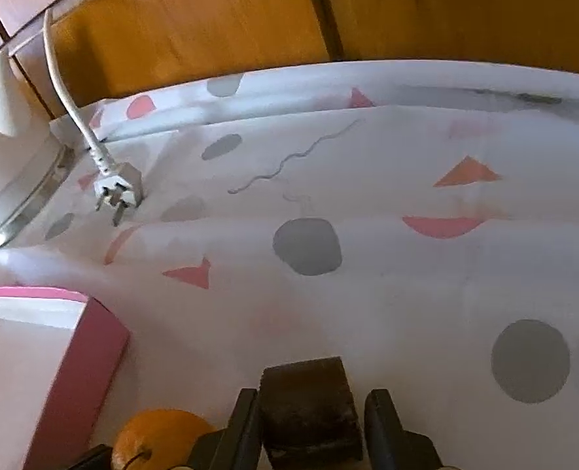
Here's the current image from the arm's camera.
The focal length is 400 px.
**Question:** From where this photo was taken, how far away is the orange at [159, 445]?
**Answer:** 4 inches

**Question:** Which of these is closer to the viewer: the spot at [59, 21] or the spot at [326, 465]?
**Answer:** the spot at [326, 465]

**Question:** Let me check the distance from the orange at [159, 445] to the spot at [482, 231].
**Answer:** 5 inches

**Question:** distance camera the spot at [171, 137]
**Answer:** 12 inches

